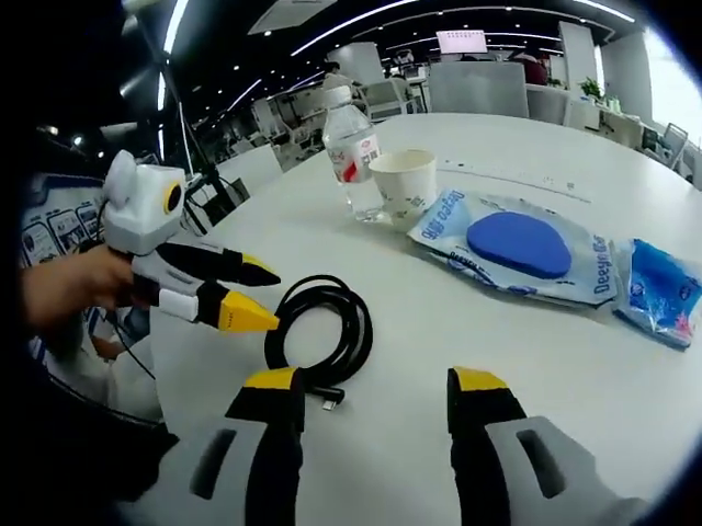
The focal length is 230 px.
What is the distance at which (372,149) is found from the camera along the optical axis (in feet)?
0.806

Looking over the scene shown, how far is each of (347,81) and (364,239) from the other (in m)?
3.279

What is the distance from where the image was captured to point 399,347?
0.179 meters

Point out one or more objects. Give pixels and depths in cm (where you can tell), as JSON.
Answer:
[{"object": "bottle", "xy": [351, 153], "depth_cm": 24.0}, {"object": "cable", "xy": [357, 329]}, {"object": "table", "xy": [570, 362]}]

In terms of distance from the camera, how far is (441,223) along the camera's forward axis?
242mm

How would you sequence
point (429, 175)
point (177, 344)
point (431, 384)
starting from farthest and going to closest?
point (177, 344)
point (429, 175)
point (431, 384)

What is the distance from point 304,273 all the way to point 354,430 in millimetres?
192

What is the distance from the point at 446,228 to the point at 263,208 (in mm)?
425

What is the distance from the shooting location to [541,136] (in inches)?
17.51

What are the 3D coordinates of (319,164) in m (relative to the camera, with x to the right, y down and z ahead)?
(-0.140, -0.296, 0.611)

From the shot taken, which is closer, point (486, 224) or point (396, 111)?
point (486, 224)

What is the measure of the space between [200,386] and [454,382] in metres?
0.271

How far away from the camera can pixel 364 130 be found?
23.2 cm

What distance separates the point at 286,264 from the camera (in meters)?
0.303

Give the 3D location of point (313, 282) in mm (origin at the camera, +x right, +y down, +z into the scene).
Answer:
(-64, 16, 263)

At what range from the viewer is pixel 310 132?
3927 mm

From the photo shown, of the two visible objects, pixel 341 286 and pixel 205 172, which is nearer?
pixel 341 286

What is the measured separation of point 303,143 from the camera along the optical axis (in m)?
3.927
